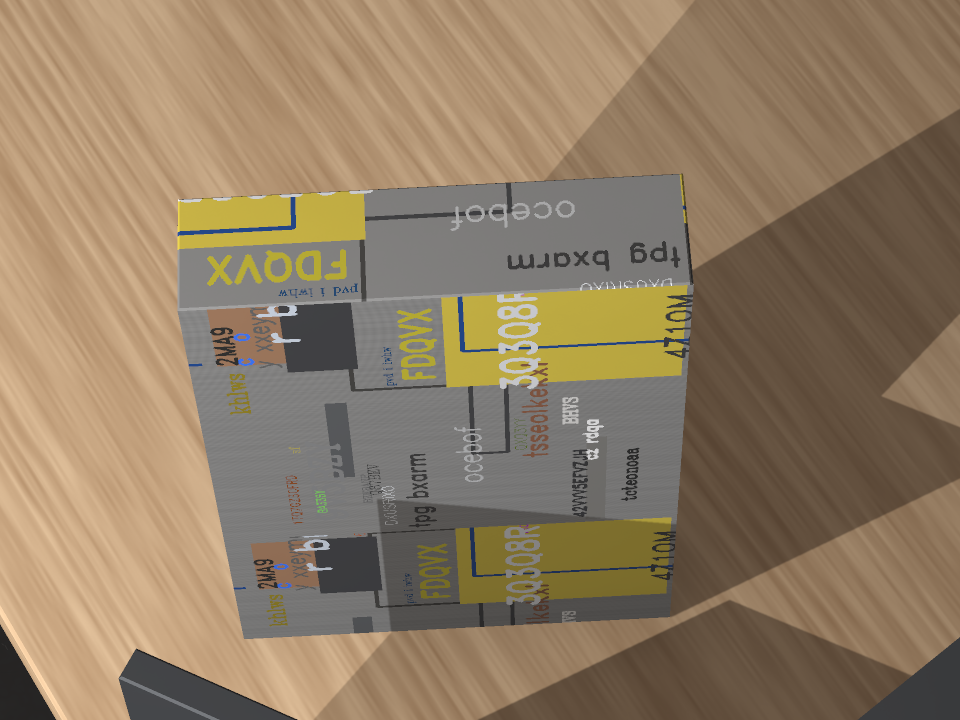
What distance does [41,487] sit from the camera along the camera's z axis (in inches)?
58.21

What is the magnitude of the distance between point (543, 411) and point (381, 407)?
66 mm

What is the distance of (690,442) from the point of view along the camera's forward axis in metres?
1.483

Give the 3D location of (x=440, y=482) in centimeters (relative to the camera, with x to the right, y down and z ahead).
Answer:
(-1.7, 5.2, 131.2)

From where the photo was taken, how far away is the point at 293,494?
1315 millimetres

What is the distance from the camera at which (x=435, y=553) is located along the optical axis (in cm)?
136.9

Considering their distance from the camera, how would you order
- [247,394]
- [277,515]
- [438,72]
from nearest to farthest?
[247,394] < [277,515] < [438,72]

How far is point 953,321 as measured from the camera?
4.967 feet

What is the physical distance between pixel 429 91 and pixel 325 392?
380mm

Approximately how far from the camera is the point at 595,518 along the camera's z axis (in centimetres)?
134.7

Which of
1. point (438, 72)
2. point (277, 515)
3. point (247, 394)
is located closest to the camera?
point (247, 394)

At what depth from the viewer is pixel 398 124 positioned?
1580 millimetres

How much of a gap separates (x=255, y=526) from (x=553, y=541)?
5.18 inches

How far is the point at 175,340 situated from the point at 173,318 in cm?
1.3

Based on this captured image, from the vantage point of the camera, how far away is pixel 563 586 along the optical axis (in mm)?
1403

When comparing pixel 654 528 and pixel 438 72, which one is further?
pixel 438 72

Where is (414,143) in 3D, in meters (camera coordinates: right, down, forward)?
(-0.033, -0.109, 1.574)

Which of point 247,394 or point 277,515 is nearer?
point 247,394

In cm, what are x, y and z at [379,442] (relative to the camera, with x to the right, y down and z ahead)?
(-4.1, 3.4, 128.0)

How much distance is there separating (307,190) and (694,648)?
1.031 feet

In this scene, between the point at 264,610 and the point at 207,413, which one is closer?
the point at 207,413

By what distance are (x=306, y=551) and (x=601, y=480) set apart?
5.45 inches

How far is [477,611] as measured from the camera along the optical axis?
1.421 metres
